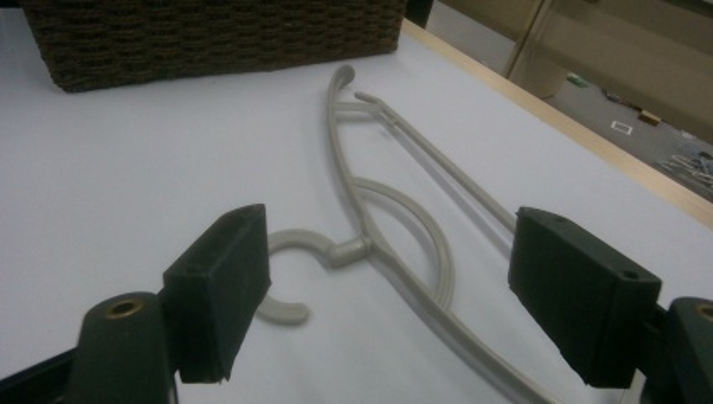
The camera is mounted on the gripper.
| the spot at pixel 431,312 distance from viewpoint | 9 in |
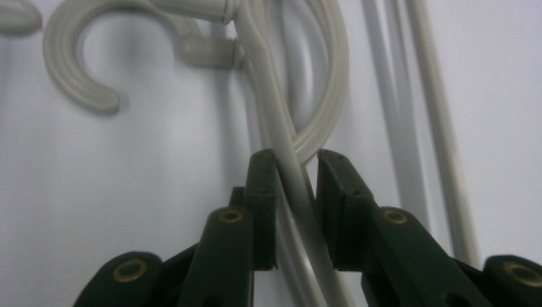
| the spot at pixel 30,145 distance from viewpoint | 4 in |
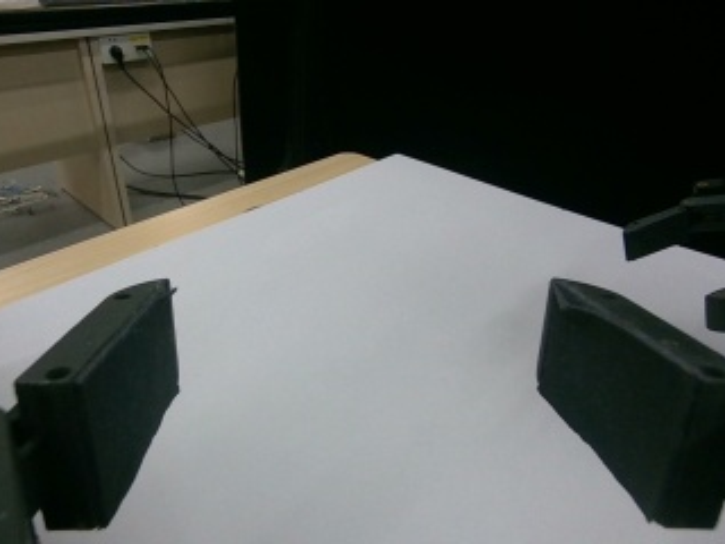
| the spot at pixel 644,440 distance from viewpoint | 3 in |
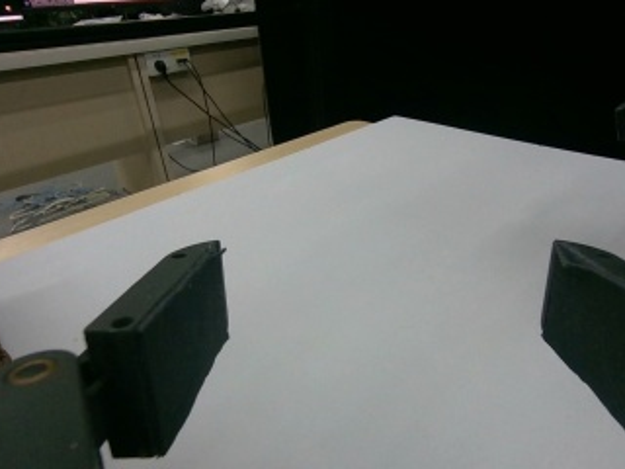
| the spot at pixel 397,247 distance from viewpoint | 15 in |
